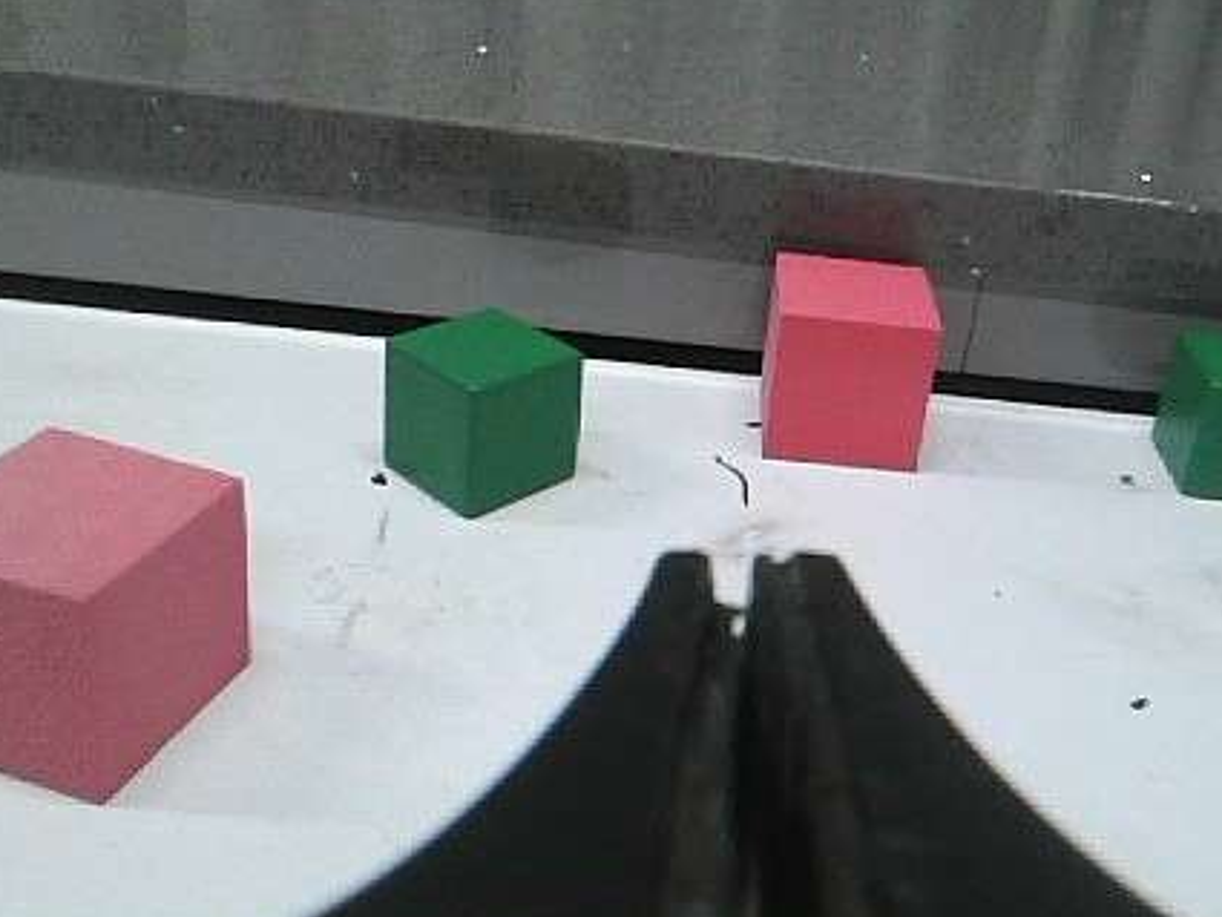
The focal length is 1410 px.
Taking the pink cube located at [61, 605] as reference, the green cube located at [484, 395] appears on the right side in the photo.
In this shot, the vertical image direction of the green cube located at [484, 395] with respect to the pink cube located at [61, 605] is up.
